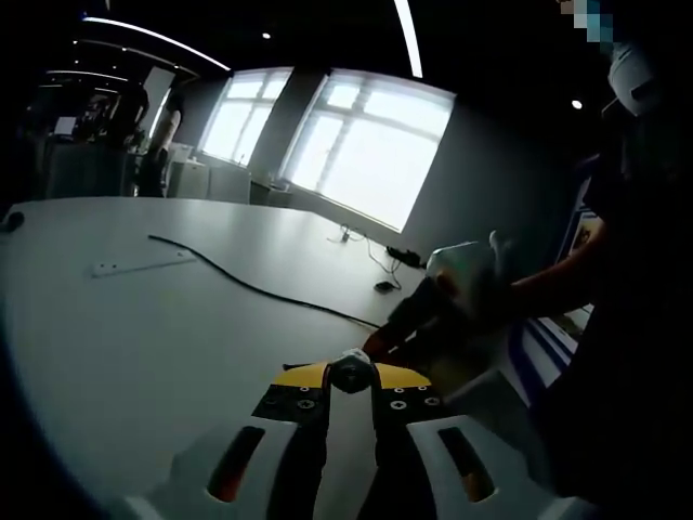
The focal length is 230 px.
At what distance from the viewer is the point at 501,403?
0.714 ft

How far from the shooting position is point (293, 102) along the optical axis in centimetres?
256.9

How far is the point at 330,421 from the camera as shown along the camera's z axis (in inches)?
10.44

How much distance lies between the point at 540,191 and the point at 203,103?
610.9 centimetres

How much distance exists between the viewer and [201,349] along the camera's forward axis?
0.28 m

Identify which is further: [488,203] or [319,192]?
[319,192]

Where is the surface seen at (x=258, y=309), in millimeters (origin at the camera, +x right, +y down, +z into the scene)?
(-195, 98, 448)

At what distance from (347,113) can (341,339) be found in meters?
2.74

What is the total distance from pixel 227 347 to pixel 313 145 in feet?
9.14

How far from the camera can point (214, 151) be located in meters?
3.30

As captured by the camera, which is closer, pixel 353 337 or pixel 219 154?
pixel 353 337

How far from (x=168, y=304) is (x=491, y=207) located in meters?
2.36

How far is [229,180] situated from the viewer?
1.58 metres

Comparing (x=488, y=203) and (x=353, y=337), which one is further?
(x=488, y=203)

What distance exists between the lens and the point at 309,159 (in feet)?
8.61

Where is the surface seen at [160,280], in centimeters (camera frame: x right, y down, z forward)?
(-39.6, 3.7, 35.5)

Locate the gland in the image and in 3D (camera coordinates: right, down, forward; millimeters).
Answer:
(350, 372), at (0, 58, 112)

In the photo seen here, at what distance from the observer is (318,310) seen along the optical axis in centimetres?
55.2
